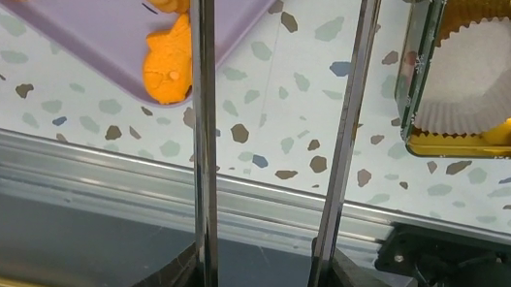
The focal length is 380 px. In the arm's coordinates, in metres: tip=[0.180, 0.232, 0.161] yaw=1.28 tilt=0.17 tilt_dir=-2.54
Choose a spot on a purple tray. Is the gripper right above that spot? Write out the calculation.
Purple tray: pixel (91, 14)
Going straight down, the gripper lands at: (294, 68)
Gap right in the image ≈ -0.133 m
Gap up in the image ≈ 0.032 m
Image right, in the arm's axes = (cos(yaw), sin(yaw)) = (cos(1.28), sin(1.28)) = (0.287, 0.958)
Image up, in the arm's axes = (-sin(yaw), cos(yaw)) = (-0.958, 0.287)
Move = gap right × image right + gap up × image up = -0.133 × (0.287, 0.958) + 0.032 × (-0.958, 0.287) = (-0.069, -0.118) m
Target = tip + move = (0.180, 0.232) + (-0.069, -0.118) = (0.111, 0.114) m
Length of the move = √((-0.069)² + (-0.118)²) = 0.137 m
Lined up (within 0.02 m)? 0.137 ≥ 0.02, so no
